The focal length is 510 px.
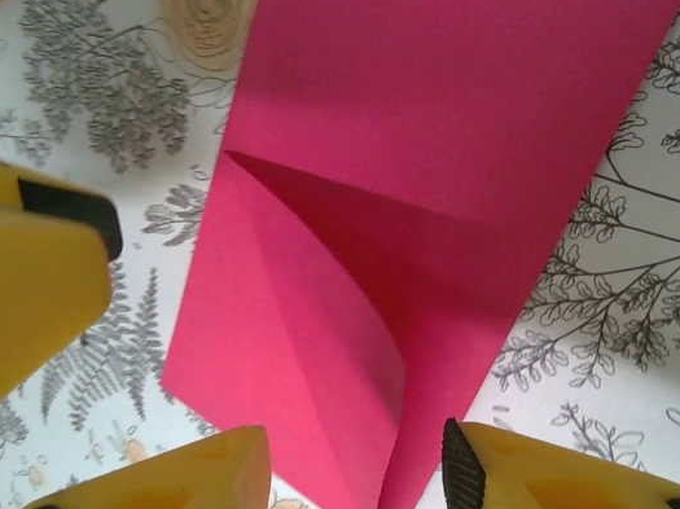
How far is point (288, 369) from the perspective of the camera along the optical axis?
0.503 feet

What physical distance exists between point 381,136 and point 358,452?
0.292 feet

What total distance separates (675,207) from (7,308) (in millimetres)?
117

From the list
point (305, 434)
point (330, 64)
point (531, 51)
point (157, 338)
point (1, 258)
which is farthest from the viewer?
point (157, 338)

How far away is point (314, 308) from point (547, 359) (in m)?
0.063

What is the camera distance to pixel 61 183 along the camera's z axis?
124mm

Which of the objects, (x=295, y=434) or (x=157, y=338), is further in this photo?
(x=157, y=338)

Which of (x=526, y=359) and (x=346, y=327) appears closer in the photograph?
(x=526, y=359)

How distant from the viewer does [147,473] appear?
0.072m

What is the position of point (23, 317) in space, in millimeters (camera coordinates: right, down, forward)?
(-45, 9, 73)

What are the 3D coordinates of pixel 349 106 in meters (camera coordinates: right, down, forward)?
(0.002, -0.037, 0.127)

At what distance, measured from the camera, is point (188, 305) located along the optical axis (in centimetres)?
16.9

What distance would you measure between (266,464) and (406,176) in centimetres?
7.2

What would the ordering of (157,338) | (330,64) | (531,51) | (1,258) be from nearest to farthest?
(1,258), (531,51), (330,64), (157,338)

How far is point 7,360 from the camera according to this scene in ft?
0.232

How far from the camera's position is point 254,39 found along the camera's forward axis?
0.137 meters

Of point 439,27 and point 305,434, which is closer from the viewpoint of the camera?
point 439,27

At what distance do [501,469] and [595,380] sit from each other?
0.054 metres

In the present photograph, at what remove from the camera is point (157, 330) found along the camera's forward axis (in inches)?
7.05

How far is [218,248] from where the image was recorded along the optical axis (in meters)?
0.158

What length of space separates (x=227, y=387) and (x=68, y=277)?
0.319 ft

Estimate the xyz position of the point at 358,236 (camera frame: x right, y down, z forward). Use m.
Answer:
(0.005, -0.005, 0.133)

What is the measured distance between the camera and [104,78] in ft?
0.551
